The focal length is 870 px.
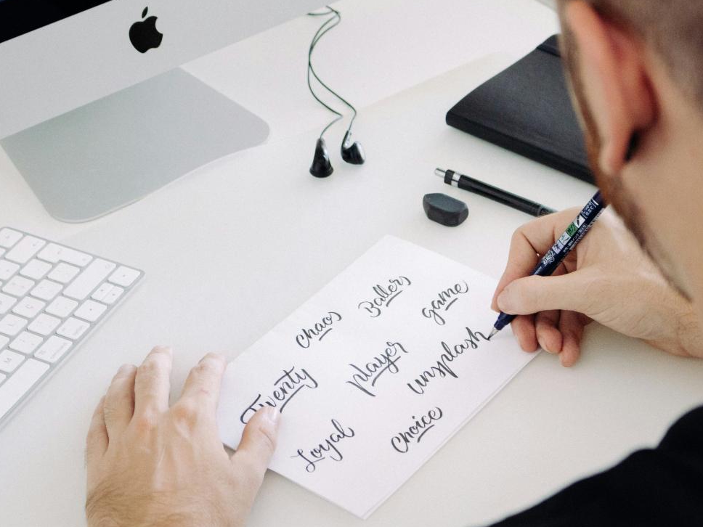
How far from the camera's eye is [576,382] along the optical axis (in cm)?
71

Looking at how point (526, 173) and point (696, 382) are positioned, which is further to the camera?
point (526, 173)

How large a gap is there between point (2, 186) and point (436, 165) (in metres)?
0.48

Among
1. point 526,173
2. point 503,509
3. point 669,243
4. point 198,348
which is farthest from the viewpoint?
point 526,173

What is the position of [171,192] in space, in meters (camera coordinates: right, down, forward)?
(-0.19, -0.08, 0.93)

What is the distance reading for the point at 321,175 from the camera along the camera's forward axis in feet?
3.02

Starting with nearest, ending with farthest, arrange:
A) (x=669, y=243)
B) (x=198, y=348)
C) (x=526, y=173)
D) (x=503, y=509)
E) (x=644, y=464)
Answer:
1. (x=644, y=464)
2. (x=669, y=243)
3. (x=503, y=509)
4. (x=198, y=348)
5. (x=526, y=173)

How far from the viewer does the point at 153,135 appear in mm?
982

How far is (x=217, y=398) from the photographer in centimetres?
71

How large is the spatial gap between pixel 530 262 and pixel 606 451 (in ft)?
0.62

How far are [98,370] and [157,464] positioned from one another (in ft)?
0.47

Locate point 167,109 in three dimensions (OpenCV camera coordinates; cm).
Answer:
(-21, -18, 101)

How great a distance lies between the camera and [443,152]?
3.10ft

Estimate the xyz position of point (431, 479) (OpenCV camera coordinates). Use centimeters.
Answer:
(6, 16, 65)

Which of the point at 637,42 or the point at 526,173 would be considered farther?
the point at 526,173

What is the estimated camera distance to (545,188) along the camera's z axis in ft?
2.95

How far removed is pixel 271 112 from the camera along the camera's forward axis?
1.02 m

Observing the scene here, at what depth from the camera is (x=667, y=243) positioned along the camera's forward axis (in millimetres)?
495

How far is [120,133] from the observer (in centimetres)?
99

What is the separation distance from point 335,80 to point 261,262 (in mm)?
326

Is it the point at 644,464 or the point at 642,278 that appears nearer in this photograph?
the point at 644,464

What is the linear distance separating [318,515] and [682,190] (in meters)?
0.36

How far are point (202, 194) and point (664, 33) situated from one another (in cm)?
60
